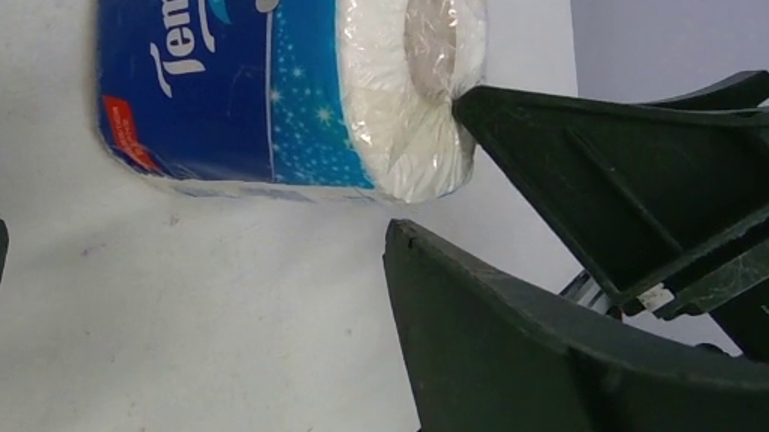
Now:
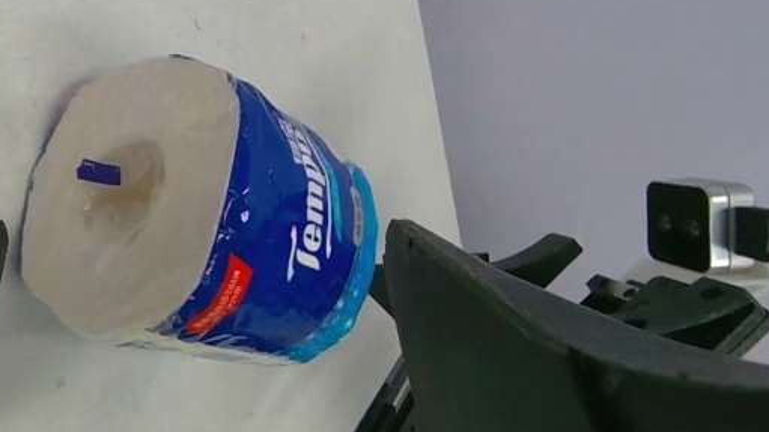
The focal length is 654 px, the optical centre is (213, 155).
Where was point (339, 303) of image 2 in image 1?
moved
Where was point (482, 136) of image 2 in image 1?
hidden
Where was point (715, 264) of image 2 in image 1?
out of view
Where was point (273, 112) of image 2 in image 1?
moved
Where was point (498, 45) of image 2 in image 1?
[655, 40]
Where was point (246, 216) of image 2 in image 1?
moved
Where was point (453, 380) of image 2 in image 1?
on the gripper
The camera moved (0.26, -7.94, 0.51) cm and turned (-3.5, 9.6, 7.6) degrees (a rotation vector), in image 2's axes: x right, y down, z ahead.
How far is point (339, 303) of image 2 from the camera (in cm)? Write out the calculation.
Same point in image 1: it moved, so can't triangulate
Depth by eye ≈ 24.9 cm
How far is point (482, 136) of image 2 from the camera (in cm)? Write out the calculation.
Same point in image 1: hidden, so can't triangulate
Depth by eye ≈ 64.9 cm
